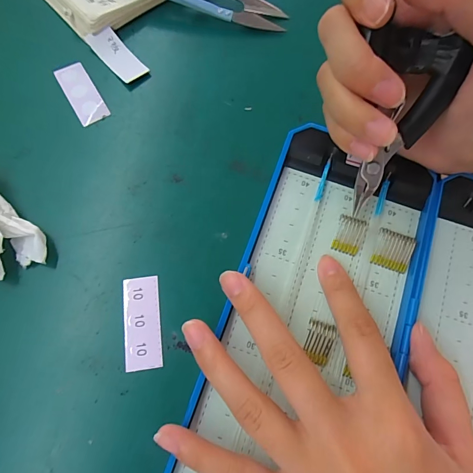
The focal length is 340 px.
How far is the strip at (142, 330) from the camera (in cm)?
17.6
